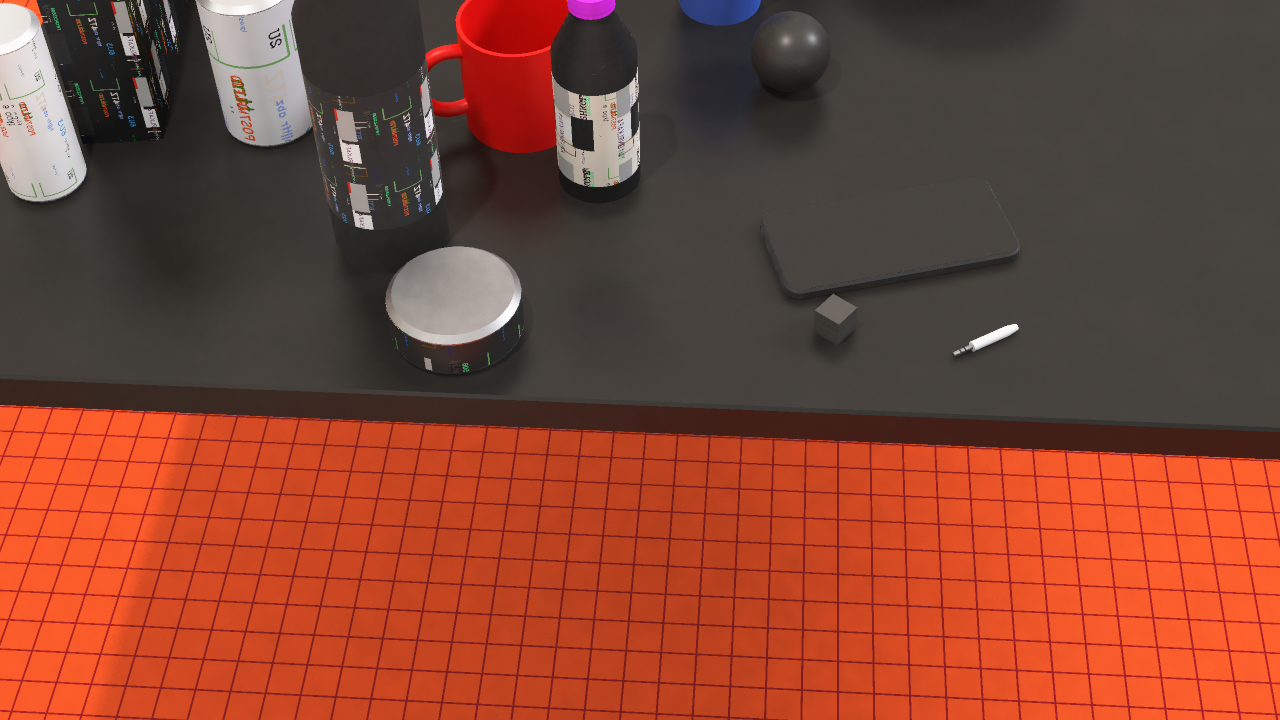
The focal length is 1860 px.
distance from camera to the bottle @ (596, 103)? A rough figure will do.
=> 1.2 meters
Along the viewing direction, how far away is the can @ (455, 309)? A rough figure will do.
=> 1.1 meters
From this vantage point, how far off is point (421, 71)? A rough figure will do.
=> 1.1 meters
How far away does the block @ (835, 319) sit from the point where this was shot? A rough figure will do.
=> 1.2 meters
how far is it point (853, 543) to the mug @ (505, 82)
A rough figure will do.
=> 0.8 meters
I want to know how far the mug @ (505, 82) is from the camera. A rough figure will do.
=> 1.2 meters
Guess how far point (829, 275) is from the lens. A rough figure will do.
=> 1.2 meters
The bottle @ (596, 103) and the block @ (835, 319): distance? A rough figure will do.
=> 0.2 meters
